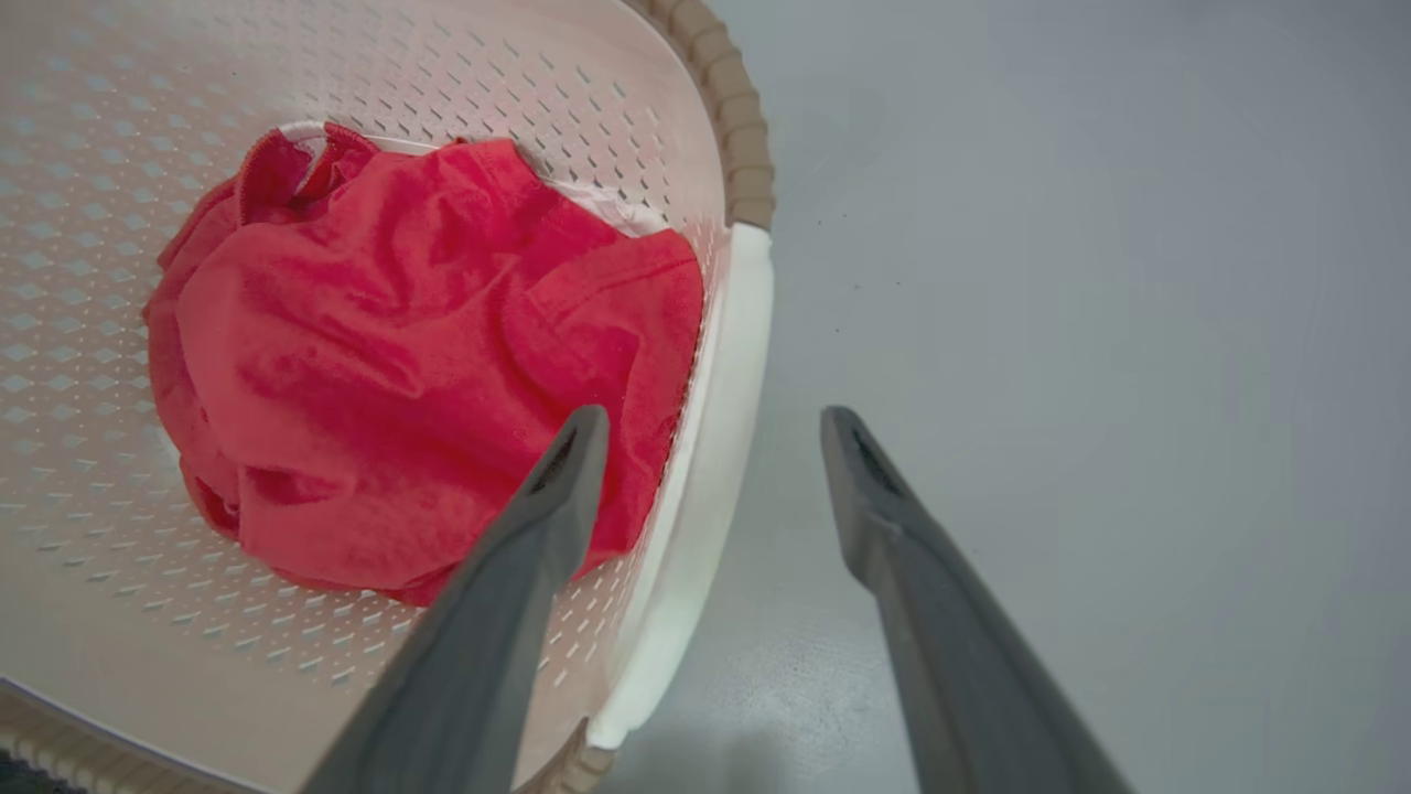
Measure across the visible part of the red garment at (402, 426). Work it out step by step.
Real size ≈ 19.8 cm
Edge pixels: (373, 589), (454, 145)
Size in pixels = √((454 − 373)² + (589 − 145)²) = 451 px
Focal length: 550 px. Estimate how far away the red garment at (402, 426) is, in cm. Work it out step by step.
Depth = focal length × real size / size in pixels = 550 × 19.8 / 451 = 24.1 cm
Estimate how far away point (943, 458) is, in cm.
27.0
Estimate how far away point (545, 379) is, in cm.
23.9
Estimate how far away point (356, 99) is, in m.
0.254
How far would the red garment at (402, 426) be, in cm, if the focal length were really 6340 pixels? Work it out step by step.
Depth = focal length × real size / size in pixels = 6340 × 19.8 / 451 = 278.3 cm
